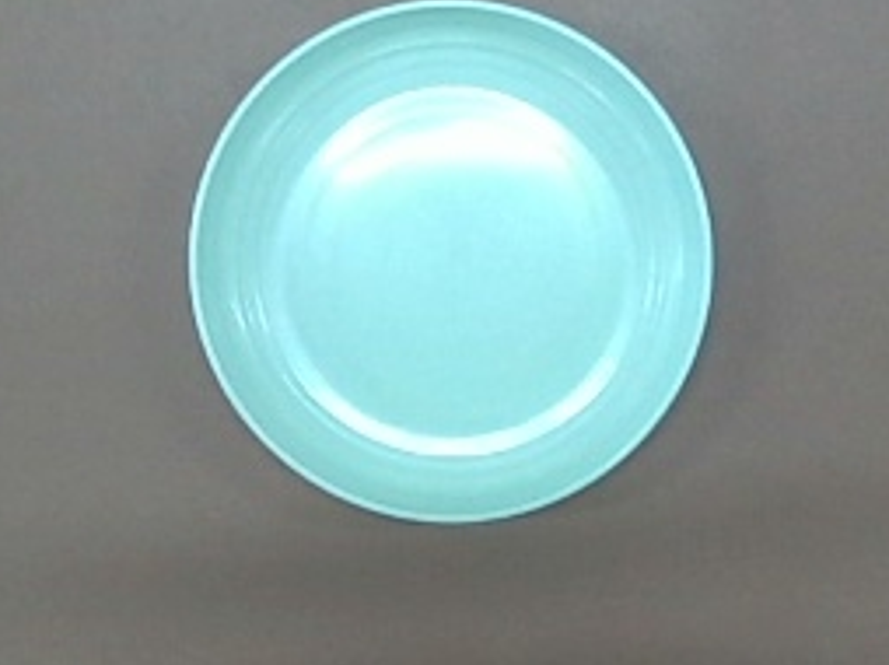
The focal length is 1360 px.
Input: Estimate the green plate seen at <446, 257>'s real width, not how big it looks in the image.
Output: 196 mm
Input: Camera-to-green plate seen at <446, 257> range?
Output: 530 mm
